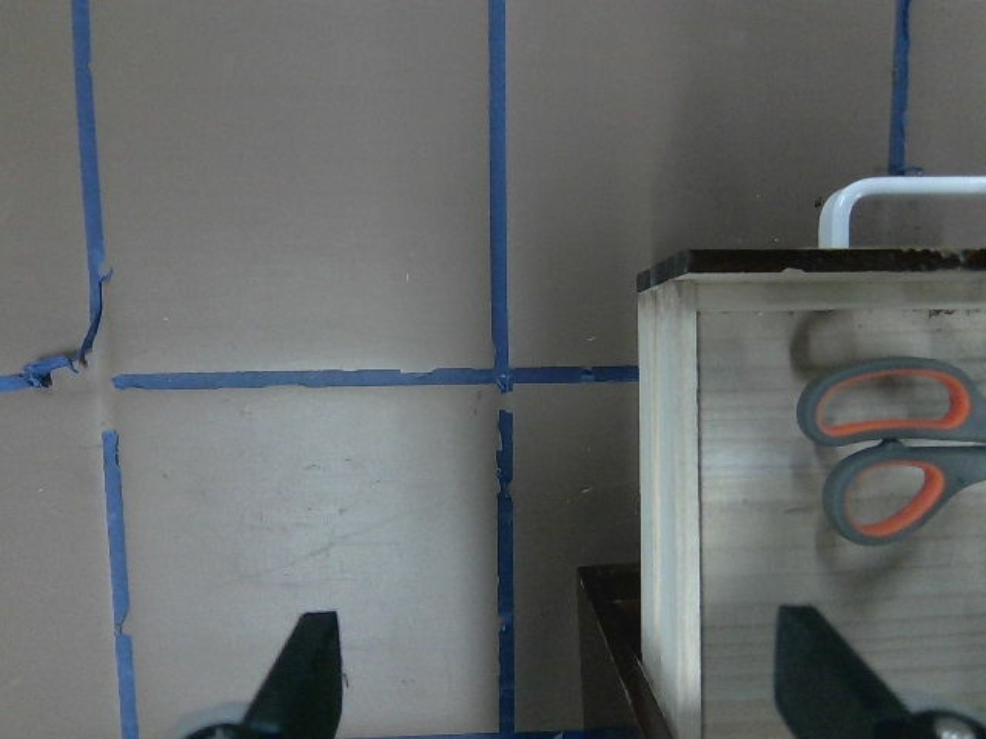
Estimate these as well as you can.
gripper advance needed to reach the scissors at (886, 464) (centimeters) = 16.8
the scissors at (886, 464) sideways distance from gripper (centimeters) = right by 16.4
